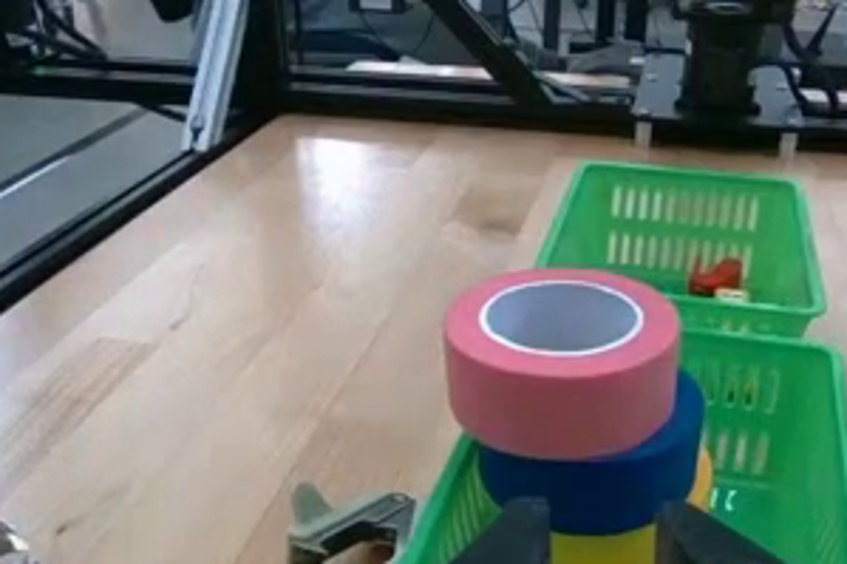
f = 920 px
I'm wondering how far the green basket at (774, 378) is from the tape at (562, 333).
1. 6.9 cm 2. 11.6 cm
2.
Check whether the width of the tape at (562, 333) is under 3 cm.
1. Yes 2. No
2.
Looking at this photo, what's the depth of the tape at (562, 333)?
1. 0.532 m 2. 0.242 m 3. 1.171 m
2.
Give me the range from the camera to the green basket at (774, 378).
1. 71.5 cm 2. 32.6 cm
2.
